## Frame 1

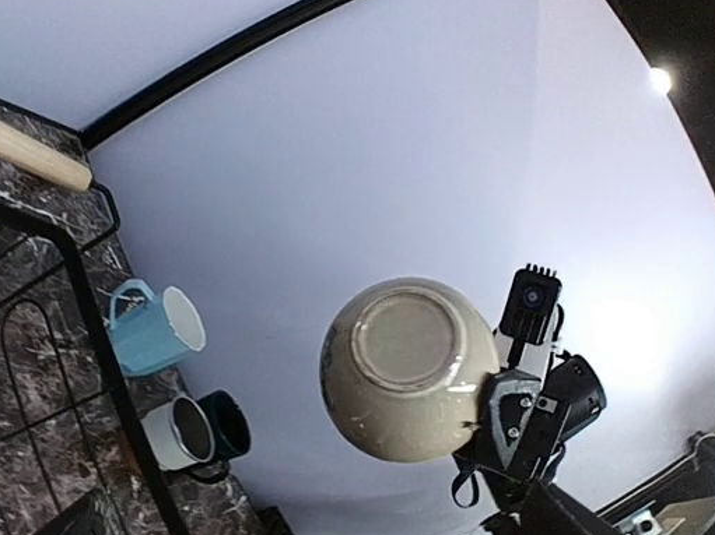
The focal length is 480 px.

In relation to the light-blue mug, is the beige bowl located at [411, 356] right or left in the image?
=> right
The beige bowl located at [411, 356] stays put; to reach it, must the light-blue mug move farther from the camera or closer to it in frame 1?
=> closer
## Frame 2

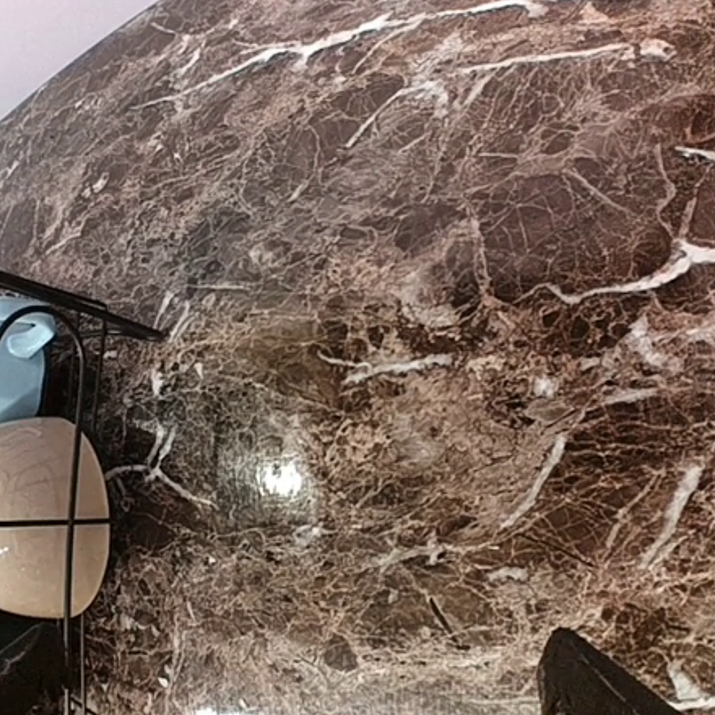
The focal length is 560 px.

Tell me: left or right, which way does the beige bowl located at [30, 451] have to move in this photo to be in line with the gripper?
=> right
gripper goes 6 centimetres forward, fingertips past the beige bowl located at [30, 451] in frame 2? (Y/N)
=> N
